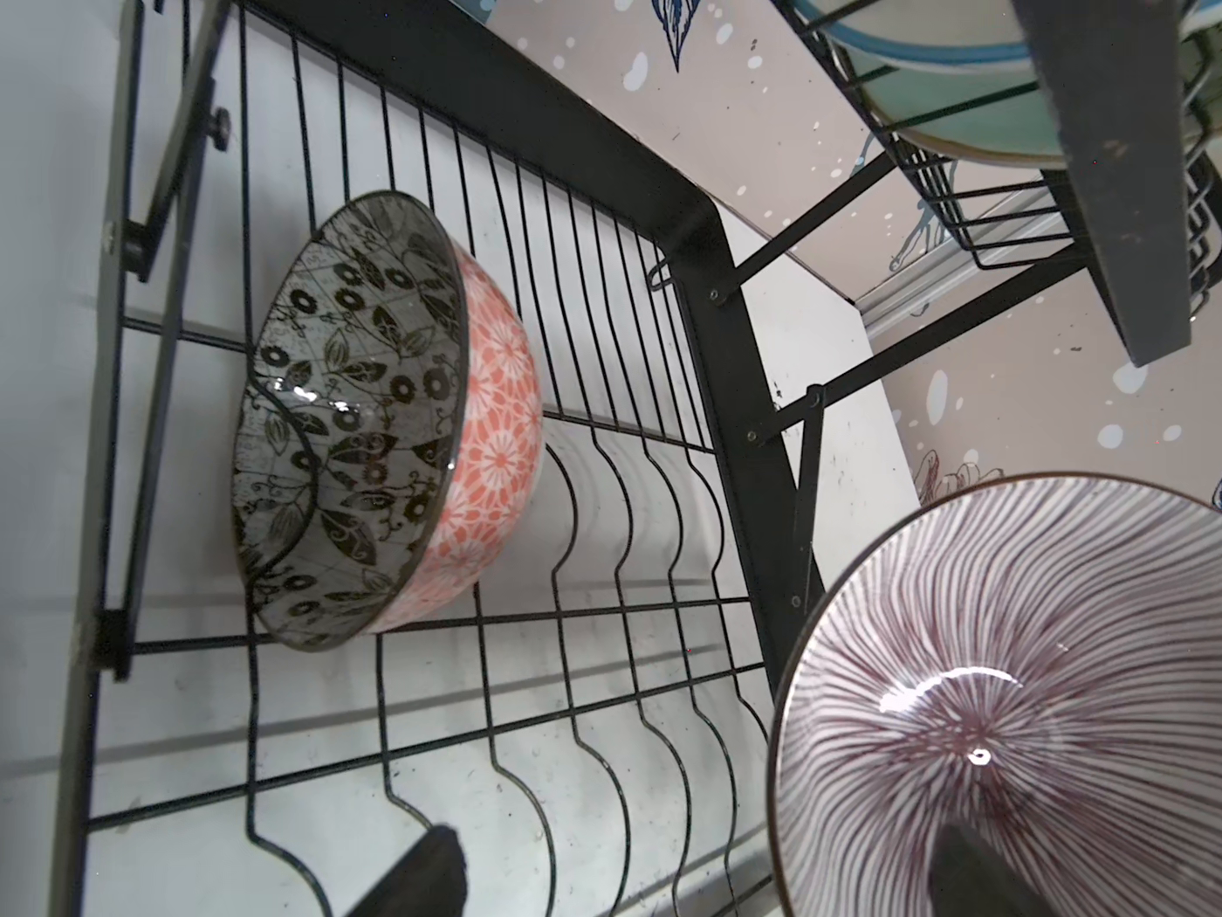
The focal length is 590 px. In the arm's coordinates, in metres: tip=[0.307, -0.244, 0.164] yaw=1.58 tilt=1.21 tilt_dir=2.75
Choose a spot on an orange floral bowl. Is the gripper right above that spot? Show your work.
Orange floral bowl: pixel (395, 417)
Where the gripper would land: (338, 886)
Gap right in the image ≈ -0.034 m, after correcting for the viewing angle (in raw pixels, the point is right of the landing spot)
Gap up in the image ≈ 0.133 m
Image right, in the arm's axes = (cos(yaw), sin(yaw)) = (cos(1.58), sin(1.58)) = (-0.009, 1.000)
Image up, in the arm's axes = (-sin(yaw), cos(yaw)) = (-1.000, -0.009)
Move = gap right × image right + gap up × image up = -0.034 × (-0.009, 1.000) + 0.133 × (-1.000, -0.009) = (-0.133, -0.035) m
Target = tip + move = (0.307, -0.244) + (-0.133, -0.035) = (0.174, -0.279) m
Distance to move = √((-0.133)² + (-0.035)²) = 0.138 m
Lined up (within 0.02 m)? 0.138 ≥ 0.02, so no
